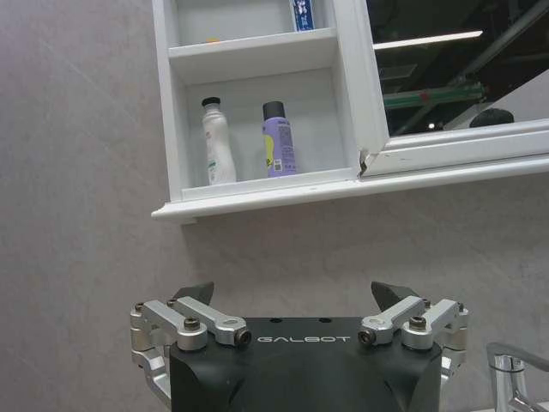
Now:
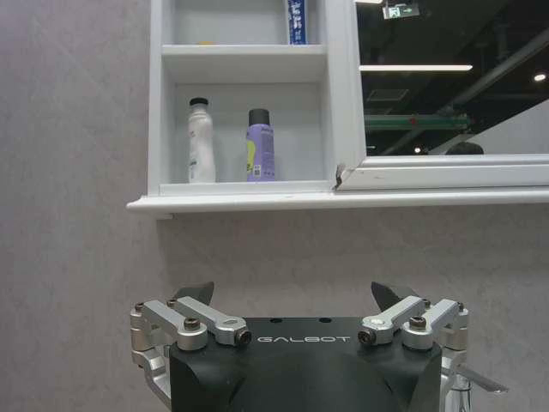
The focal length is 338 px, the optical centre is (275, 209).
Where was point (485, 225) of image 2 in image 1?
[521, 197]
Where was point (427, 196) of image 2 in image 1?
[458, 174]
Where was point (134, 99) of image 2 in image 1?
[146, 106]
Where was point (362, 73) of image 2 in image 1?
[376, 52]
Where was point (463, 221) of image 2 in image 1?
[496, 195]
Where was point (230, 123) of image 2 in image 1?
[244, 119]
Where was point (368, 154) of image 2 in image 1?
[390, 135]
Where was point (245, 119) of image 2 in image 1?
[260, 114]
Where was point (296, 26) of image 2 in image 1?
[301, 11]
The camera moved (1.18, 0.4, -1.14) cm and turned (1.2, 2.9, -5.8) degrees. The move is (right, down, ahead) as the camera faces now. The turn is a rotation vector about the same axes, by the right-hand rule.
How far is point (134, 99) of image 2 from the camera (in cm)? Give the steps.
Same point in image 1: (146, 106)
Lens distortion: small
Without the rotation = (146, 106) rotated by (-1.2, -2.9, 5.8) degrees = (138, 98)
Shift in x = 138 - 134 = 4 px, too small to triangulate
Estimated depth ≈ 62.0 cm
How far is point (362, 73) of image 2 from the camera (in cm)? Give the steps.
Same point in image 1: (376, 52)
Lens distortion: small
Without the rotation = (376, 52) rotated by (-1.2, -2.9, 5.8) degrees = (371, 73)
Shift in x = 371 - 362 = 9 px, too small to triangulate
Estimated depth ≈ 54.8 cm
